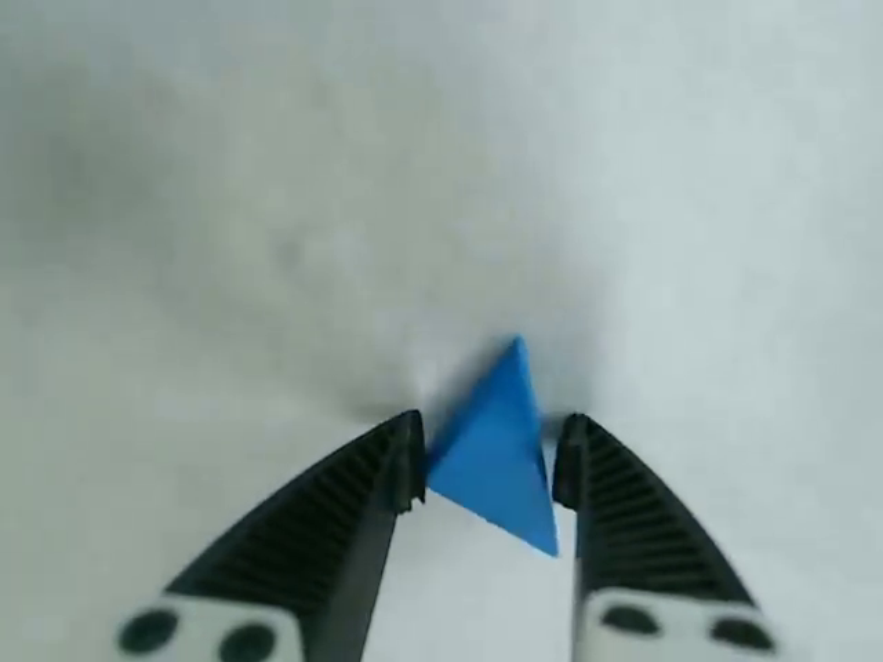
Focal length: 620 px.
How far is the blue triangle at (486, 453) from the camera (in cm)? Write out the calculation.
Physical size ≈ 2.3 cm
Edges: (427, 463), (540, 445)
Size in pixels = √((540 − 427)² + (463 − 445)²) = 114 px
Distance = focal length × physical size / size in pixels = 620 × 2.3 / 114 = 12.5 cm
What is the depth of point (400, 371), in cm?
12.4
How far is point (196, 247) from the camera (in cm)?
11.4
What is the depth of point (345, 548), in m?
0.090
